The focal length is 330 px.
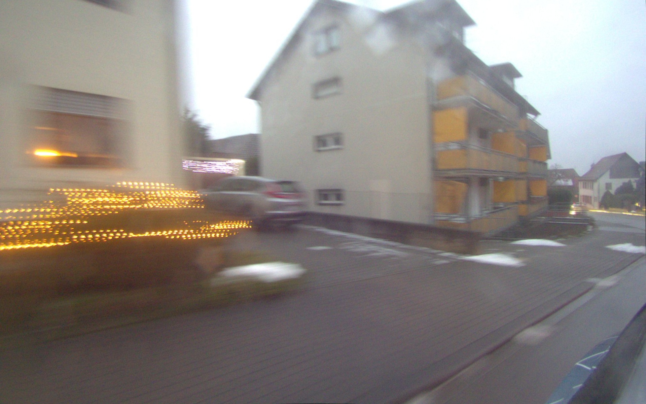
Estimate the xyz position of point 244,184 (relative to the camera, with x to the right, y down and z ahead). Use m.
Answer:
(-2.44, -0.44, 11.03)

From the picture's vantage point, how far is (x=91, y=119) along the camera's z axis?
602 centimetres

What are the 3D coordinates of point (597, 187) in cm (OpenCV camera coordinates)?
(5601, -200, 6706)

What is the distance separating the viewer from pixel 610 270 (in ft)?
23.5

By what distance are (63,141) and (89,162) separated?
0.49m

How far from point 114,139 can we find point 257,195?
450 cm

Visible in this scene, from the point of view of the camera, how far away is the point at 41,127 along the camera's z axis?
545cm

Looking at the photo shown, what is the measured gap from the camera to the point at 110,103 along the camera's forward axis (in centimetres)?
610

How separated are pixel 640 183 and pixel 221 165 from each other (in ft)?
260

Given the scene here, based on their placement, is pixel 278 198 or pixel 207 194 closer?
pixel 278 198

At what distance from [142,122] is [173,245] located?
11.8ft

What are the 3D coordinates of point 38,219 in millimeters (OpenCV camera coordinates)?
(-2865, 212, 3420)

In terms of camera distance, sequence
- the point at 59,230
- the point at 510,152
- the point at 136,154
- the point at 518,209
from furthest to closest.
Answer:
the point at 518,209 → the point at 510,152 → the point at 136,154 → the point at 59,230

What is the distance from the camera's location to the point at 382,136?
610 inches

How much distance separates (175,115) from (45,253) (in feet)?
13.8

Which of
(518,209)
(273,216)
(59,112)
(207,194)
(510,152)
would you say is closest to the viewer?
(59,112)

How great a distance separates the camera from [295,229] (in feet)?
35.8

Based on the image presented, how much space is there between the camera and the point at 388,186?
1543 centimetres

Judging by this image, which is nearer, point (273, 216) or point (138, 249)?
point (138, 249)

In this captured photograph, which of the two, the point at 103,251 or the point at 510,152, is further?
the point at 510,152

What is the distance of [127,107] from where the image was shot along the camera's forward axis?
625cm

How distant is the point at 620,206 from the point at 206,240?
73.3 m

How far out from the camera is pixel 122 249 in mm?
3439
